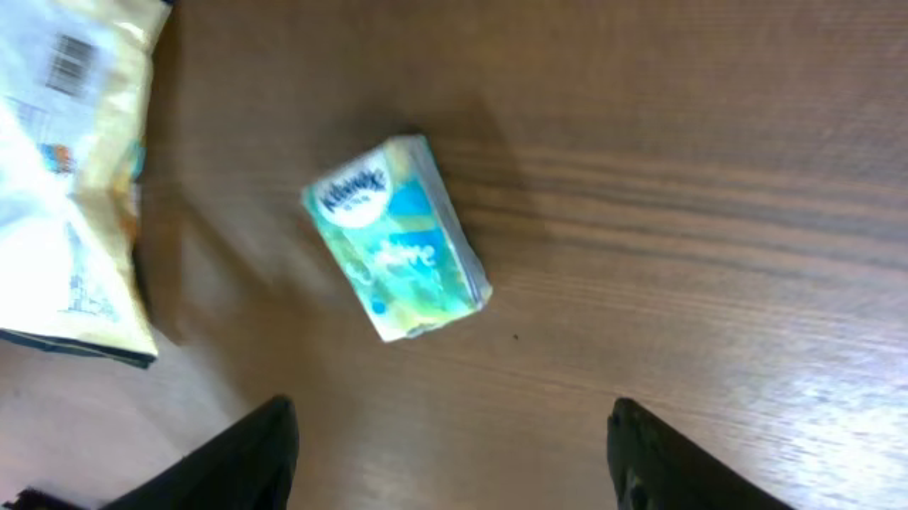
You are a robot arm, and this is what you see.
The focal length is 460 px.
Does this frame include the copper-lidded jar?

Nope.

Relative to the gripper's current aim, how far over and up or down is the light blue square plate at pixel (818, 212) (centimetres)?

Light blue square plate not visible.

